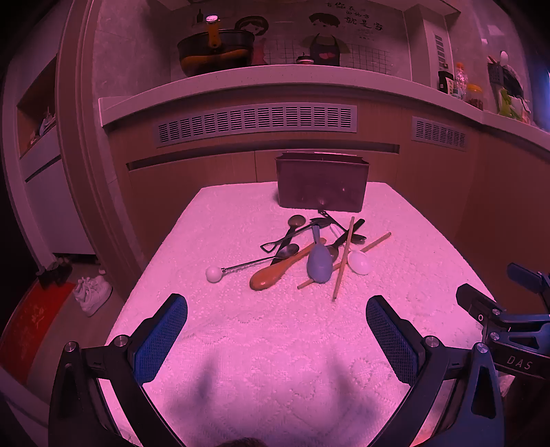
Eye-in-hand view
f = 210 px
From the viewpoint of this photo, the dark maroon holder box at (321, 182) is 40.0 cm away.
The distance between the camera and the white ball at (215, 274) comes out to 26.5 cm.
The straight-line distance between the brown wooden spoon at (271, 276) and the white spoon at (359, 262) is 12.6 cm.
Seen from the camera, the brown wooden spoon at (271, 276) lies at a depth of 26.2 cm.
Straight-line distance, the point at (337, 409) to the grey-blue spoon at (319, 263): 18.0 cm.
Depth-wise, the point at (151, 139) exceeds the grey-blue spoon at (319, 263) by 25.3 cm.
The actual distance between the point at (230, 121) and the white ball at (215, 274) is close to 43.3 cm.
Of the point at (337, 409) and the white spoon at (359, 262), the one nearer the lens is the point at (337, 409).
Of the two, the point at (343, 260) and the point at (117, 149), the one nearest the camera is the point at (343, 260).
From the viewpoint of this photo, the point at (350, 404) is 12.8 cm away.
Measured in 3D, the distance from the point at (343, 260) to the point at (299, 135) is 39.0 cm.
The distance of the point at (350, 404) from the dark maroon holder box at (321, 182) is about 36.7 cm.
